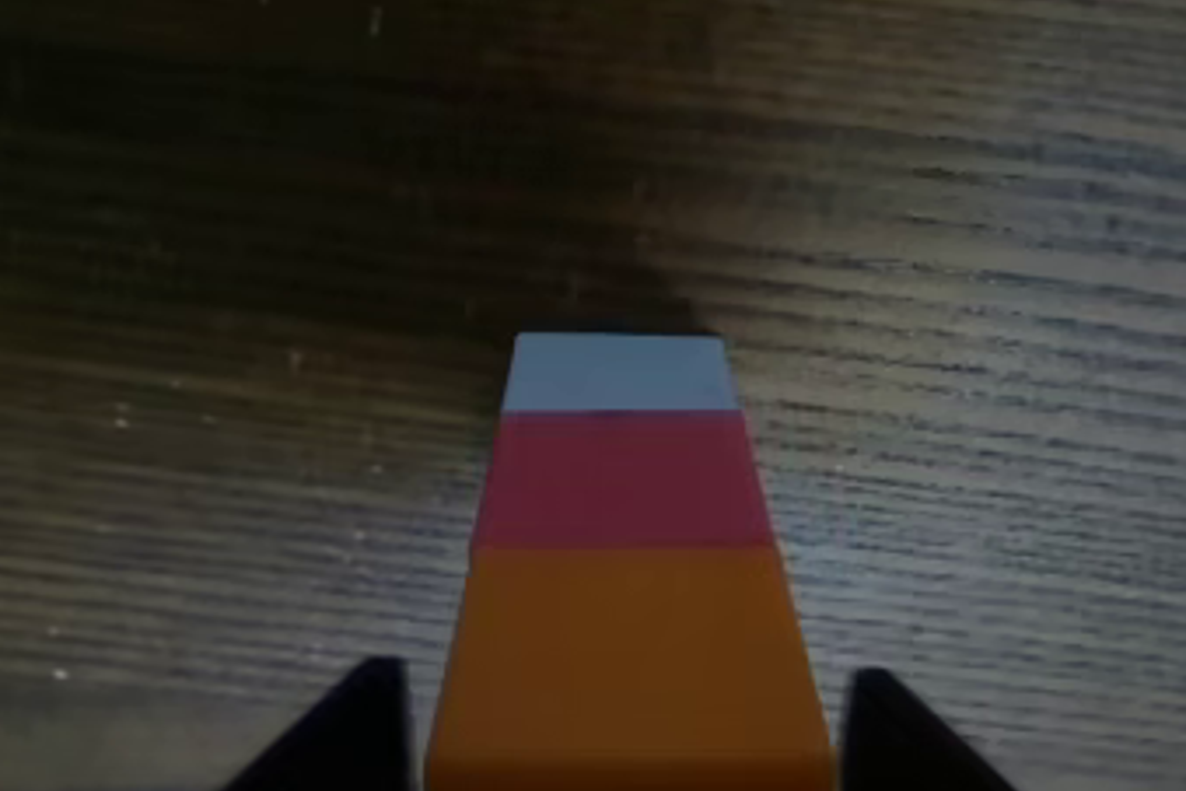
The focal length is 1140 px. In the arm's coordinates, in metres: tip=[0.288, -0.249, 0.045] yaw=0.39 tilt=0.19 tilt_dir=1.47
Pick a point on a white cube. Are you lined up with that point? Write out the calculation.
White cube: at (624, 369)
Spot straight below the gripper: (600, 461)
Gap right in the image ≈ 0.002 m
Gap up in the image ≈ 0.018 m
Image right, in the arm's axes = (cos(yaw), sin(yaw)) = (cos(0.39), sin(0.39)) = (0.925, 0.380)
Image up, in the arm's axes = (-sin(yaw), cos(yaw)) = (-0.380, 0.925)
Move = gap right · image right + gap up · image up = 0.002 · (0.925, 0.380) + 0.018 · (-0.380, 0.925) = (-0.005, 0.017) m
Goal = tip + move = (0.288, -0.249) + (-0.005, 0.017) = (0.283, -0.232) m
Distance to move = √((-0.005)² + 0.017²) = 0.018 m
Lined up (within 0.02 m)? 0.018 < 0.02, so yes
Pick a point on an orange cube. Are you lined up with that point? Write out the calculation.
Orange cube: at (627, 701)
Spot straight below the gripper: (600, 461)
Gap right in the image ≈ 0.000 m
Gap up in the image ≈ 0.016 m (measured parallel to the ground, though from here the point appears below the landing spot)
Image right, in the arm's axes = (cos(yaw), sin(yaw)) = (cos(0.39), sin(0.39)) = (0.925, 0.380)
Image up, in the arm's axes = (-sin(yaw), cos(yaw)) = (-0.380, 0.925)
Move = gap right · image right + gap up · image up = 0.000 · (0.925, 0.380) + 0.016 · (-0.380, 0.925) = (-0.006, 0.015) m
Goal = tip + move = (0.288, -0.249) + (-0.006, 0.015) = (0.282, -0.234) m
Distance to move = √((-0.006)² + 0.015²) = 0.016 m
Lined up (within 0.02 m)? 0.016 < 0.02, so yes
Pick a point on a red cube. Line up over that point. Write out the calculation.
Red cube: at (624, 484)
Spot straight below the gripper: (600, 461)
Gap right in the image ≈ 0.001 m
Gap up in the image ≈ 0.018 m (measured parallel to the ground, though from here the point appears below the landing spot)
Image right, in the arm's axes = (cos(yaw), sin(yaw)) = (cos(0.39), sin(0.39)) = (0.925, 0.380)
Image up, in the arm's axes = (-sin(yaw), cos(yaw)) = (-0.380, 0.925)
Move = gap right · image right + gap up · image up = 0.001 · (0.925, 0.380) + 0.018 · (-0.380, 0.925) = (-0.006, 0.017) m
Goal = tip + move = (0.288, -0.249) + (-0.006, 0.017) = (0.282, -0.232) m
Distance to move = √((-0.006)² + 0.017²) = 0.018 m
Lined up before the move (within 0.02 m)? 0.018 < 0.02, so yes
